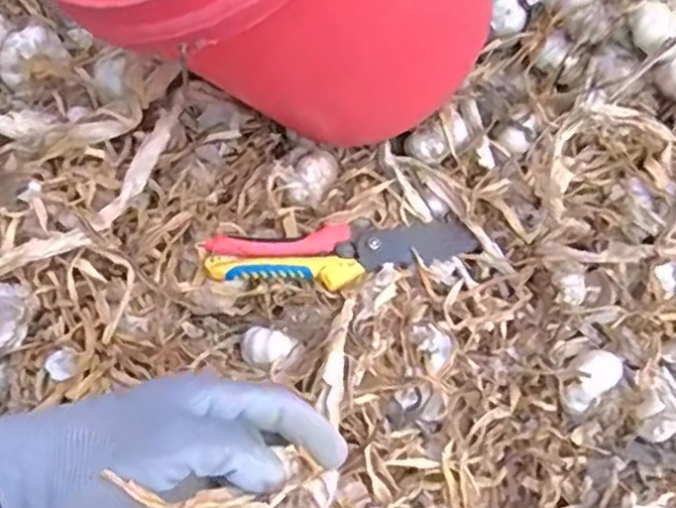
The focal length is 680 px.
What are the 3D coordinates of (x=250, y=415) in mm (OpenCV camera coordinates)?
(-44, 80, 339)

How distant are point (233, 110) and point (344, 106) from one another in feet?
0.298

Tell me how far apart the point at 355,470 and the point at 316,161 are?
0.239 m

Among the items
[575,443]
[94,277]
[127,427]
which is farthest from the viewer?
[575,443]

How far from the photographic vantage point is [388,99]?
1.822 feet

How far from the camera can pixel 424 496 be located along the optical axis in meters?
0.540

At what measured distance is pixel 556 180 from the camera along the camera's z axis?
0.468 metres

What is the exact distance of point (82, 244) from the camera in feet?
1.517

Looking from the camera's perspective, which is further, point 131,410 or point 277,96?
point 277,96

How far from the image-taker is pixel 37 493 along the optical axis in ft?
0.952

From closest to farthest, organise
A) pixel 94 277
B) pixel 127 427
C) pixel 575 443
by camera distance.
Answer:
pixel 127 427 < pixel 94 277 < pixel 575 443

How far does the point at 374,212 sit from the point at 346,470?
7.94 inches

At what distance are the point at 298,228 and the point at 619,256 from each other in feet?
0.809

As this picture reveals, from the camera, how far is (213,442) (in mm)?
300

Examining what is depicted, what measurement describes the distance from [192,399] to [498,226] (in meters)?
0.335

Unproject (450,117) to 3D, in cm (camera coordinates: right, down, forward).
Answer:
(9.0, -10.8, 54.1)

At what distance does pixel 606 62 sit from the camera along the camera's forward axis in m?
0.562

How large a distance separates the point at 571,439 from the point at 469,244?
175 mm

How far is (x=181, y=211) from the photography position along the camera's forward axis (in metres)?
0.526

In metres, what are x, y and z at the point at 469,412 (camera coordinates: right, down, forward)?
(0.106, 0.127, 0.547)

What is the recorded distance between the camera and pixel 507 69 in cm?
56.3

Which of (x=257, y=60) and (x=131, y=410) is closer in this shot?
(x=131, y=410)

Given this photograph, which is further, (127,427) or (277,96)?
(277,96)
